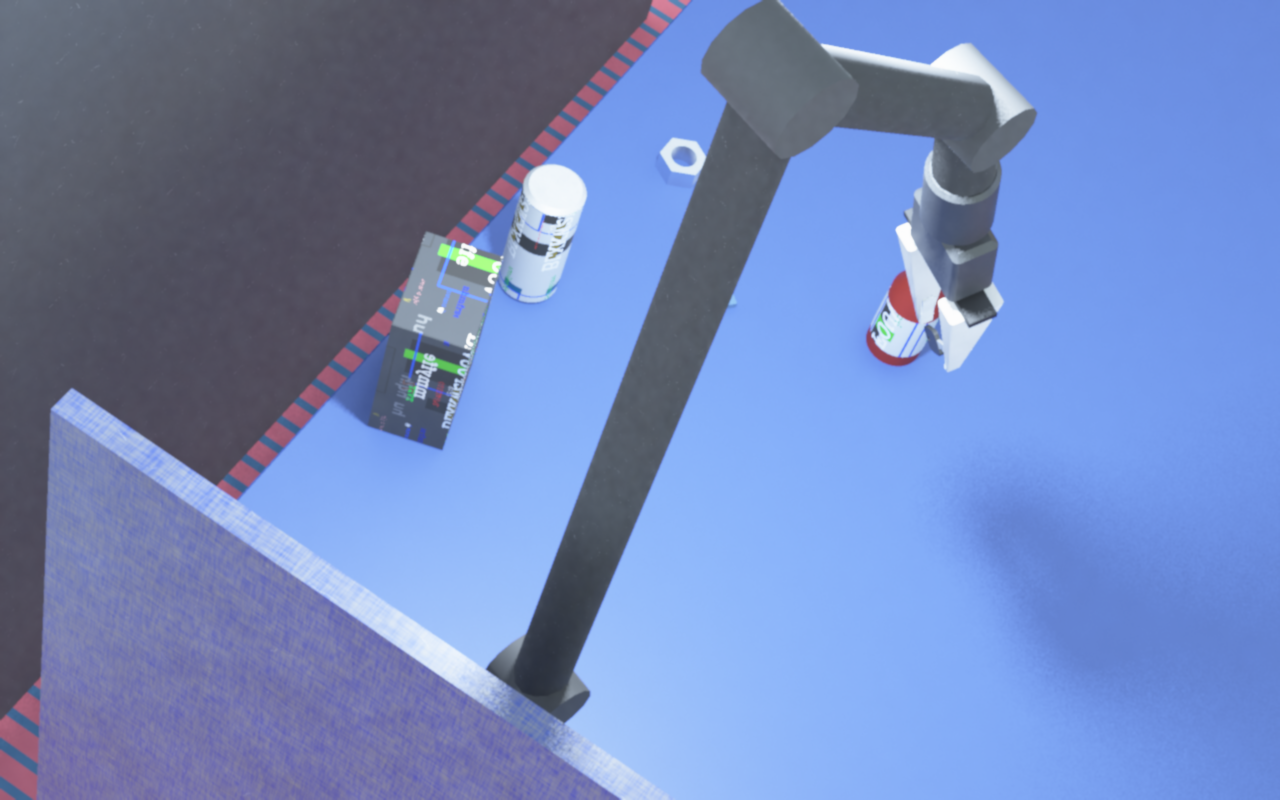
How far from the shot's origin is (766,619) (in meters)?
2.020

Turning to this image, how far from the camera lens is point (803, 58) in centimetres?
118.4

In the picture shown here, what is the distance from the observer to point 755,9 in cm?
119.4

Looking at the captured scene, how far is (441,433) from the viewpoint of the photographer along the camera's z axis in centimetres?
202.0

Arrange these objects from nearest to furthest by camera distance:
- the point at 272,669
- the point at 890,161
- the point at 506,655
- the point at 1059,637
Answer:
the point at 272,669, the point at 506,655, the point at 1059,637, the point at 890,161

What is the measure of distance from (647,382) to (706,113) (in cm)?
93.3

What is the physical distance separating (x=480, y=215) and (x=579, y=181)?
1.333 m

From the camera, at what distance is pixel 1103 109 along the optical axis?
2.413 m

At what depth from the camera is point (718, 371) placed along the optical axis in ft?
7.034

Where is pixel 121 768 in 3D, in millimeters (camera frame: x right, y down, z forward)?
(-389, 277, 1860)

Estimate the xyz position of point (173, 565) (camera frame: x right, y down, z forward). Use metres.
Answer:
(-0.297, 0.105, 1.576)

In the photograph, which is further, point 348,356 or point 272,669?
point 348,356

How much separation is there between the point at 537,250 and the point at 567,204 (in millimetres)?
58

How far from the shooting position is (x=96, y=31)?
1991mm

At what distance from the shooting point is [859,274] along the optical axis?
223.6 cm

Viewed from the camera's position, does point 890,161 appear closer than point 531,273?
No

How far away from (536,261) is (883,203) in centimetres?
37.8

